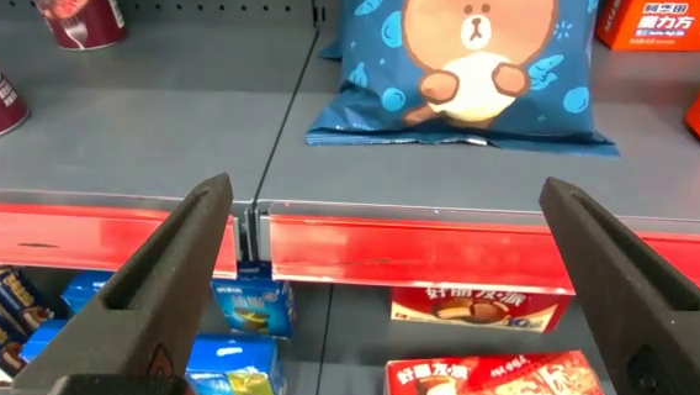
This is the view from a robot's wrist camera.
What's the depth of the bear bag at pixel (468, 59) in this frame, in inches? About 10.3in from the camera.
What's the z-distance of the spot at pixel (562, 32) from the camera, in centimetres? Around 25.9cm.
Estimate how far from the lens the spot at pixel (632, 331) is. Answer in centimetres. Looks like 8.0cm.
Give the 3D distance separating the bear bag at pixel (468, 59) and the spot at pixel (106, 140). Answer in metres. About 0.263m.
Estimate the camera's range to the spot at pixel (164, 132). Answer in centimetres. It's about 30.7cm away.
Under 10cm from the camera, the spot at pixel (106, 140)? no
